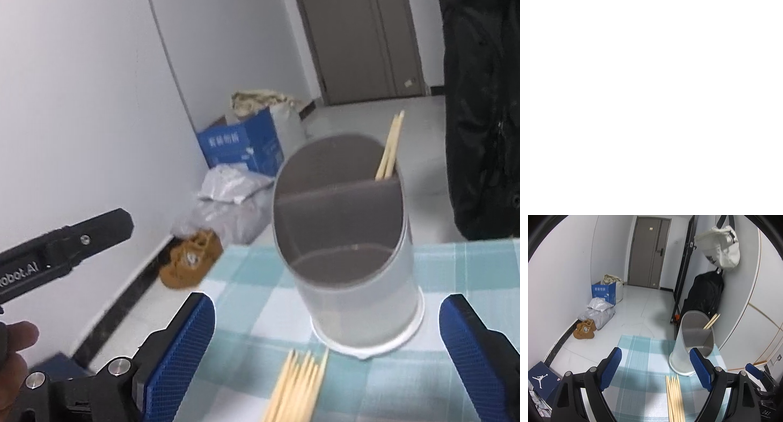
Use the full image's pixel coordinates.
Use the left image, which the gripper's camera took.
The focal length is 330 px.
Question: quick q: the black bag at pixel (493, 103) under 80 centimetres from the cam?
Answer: Yes

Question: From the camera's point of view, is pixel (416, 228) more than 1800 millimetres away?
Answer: No

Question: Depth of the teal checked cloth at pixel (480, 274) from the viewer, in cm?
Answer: 29.1 centimetres

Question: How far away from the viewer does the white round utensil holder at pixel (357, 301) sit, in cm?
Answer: 23.2 centimetres

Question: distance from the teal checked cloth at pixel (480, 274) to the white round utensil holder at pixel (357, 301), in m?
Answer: 0.171 metres

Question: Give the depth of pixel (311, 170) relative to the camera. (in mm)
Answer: 292 millimetres

